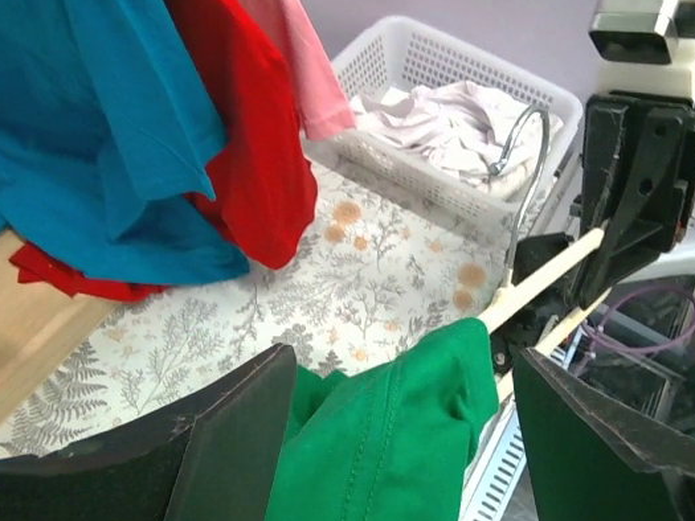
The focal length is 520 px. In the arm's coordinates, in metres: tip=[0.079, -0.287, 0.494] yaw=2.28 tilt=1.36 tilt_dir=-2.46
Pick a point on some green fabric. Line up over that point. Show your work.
Green fabric: pixel (383, 440)
Where the gripper would land: (389, 380)
Gap right in the picture ~ -0.002 m
Gap up in the picture ~ -0.021 m
Picture right, in the arm's axes = (cos(yaw), sin(yaw)) = (cos(2.28), sin(2.28)) = (-0.651, 0.759)
Picture up, in the arm's axes = (-sin(yaw), cos(yaw)) = (-0.759, -0.651)
Move = gap right * picture right + gap up * picture up = -0.002 * (-0.651, 0.759) + (-0.021) * (-0.759, -0.651) = (0.017, 0.012) m
New position = tip + move = (0.079, -0.287) + (0.017, 0.012) = (0.096, -0.275) m
Distance to move = sqrt(0.017**2 + 0.012**2) = 0.021 m
Lined up before moving (within 0.02 m)? 0.021 >= 0.02, so no
